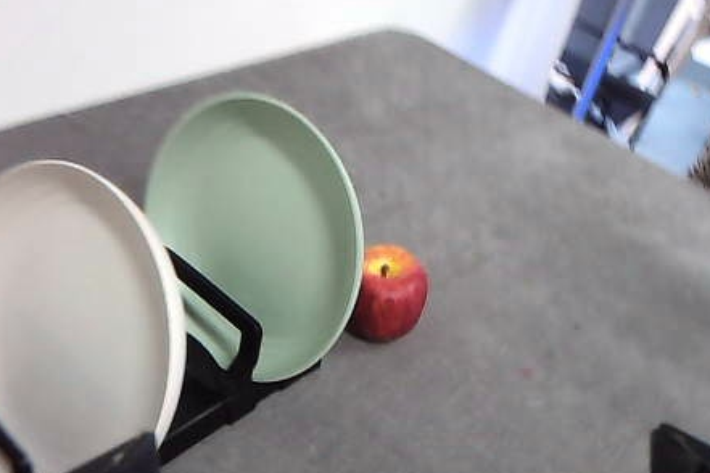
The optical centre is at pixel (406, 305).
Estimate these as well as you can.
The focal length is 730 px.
(1) Along the camera's axes (x right, y down, z forward), how many inches is the apple from the gripper's fingertips in x, in y, and in z? Make each value positive if it lies on that axis's positive side of the fingertips.
Solution: (-0.4, -1.4, 17.4)
